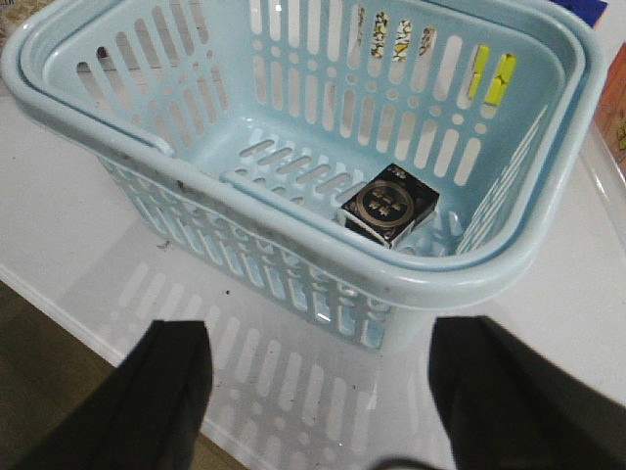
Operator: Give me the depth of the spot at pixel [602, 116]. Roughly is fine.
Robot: Looks like 19 in.
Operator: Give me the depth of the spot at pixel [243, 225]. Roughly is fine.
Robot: Looks like 9 in.
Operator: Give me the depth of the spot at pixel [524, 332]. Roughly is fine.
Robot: Looks like 15 in.
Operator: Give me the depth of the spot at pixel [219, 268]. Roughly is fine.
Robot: Looks like 16 in.
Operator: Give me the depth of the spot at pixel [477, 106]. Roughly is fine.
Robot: Looks like 14 in.
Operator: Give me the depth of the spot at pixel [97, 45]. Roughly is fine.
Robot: Looks like 13 in.
